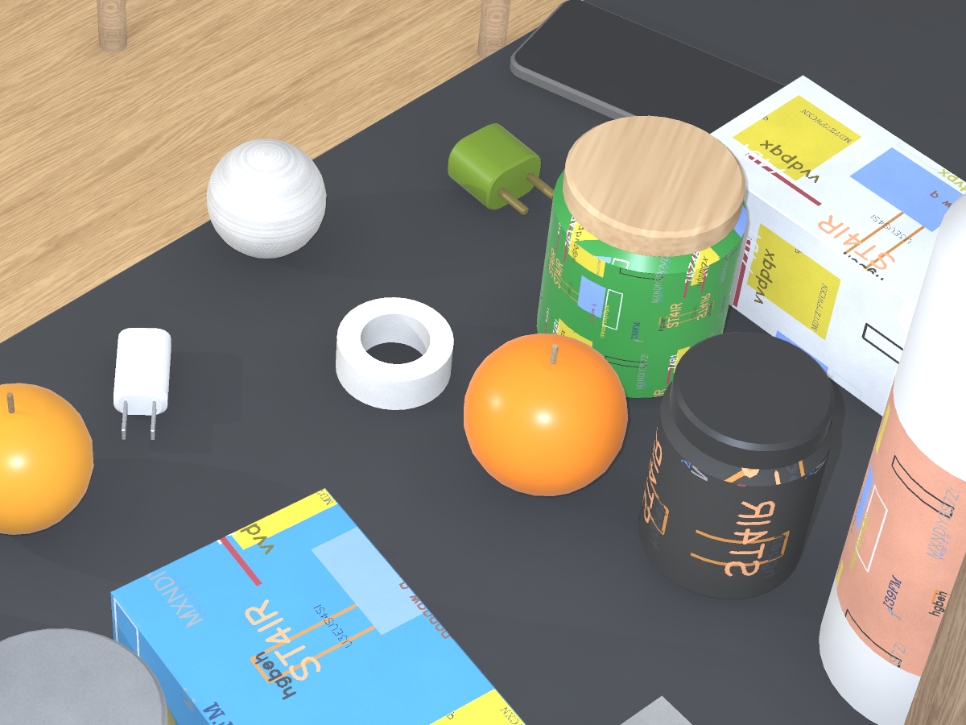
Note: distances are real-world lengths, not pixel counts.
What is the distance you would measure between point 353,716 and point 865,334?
330 millimetres

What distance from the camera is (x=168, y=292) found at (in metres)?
1.106

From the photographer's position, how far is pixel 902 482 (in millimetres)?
880

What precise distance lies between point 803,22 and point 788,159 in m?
0.217

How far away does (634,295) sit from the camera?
102.7 cm

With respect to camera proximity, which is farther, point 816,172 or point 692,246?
point 816,172

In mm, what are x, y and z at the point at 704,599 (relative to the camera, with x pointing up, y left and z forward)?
(-102, -95, 1004)

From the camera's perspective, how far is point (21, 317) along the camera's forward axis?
2.070 metres

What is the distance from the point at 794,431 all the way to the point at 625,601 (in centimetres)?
11.5

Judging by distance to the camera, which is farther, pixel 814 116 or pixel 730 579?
pixel 814 116

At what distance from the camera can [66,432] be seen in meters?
0.972

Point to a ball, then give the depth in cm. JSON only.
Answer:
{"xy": [266, 198], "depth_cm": 108.6}

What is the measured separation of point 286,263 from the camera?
1.125 metres

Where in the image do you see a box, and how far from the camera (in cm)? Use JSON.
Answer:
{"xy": [835, 232], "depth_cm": 106.1}

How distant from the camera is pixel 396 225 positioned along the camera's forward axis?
45.27 inches

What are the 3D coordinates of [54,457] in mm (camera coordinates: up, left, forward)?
(-39, 177, 965)

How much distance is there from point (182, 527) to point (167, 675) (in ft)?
0.444

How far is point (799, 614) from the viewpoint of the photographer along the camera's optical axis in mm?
1002

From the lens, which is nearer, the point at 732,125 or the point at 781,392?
the point at 781,392
